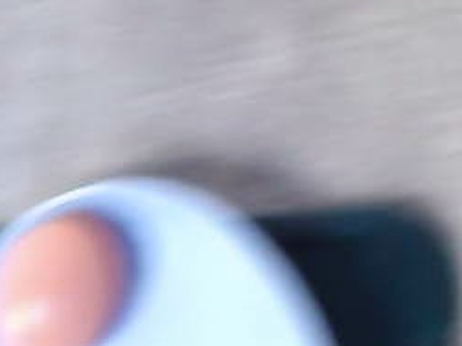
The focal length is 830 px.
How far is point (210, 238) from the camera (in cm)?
29.6
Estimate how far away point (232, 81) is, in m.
0.318
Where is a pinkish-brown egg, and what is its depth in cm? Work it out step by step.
Pixel: (56, 288)
Opposite edges: (12, 244), (102, 334)
Apparent span = sqrt((102 - 12)^2 + (334 - 244)^2) = 127 px
Real span ≈ 4.9 cm
Distance from the camera = focal length * real span / apparent span = 830 * 4.9 / 127 = 32.0 cm
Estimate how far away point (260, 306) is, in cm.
28.4
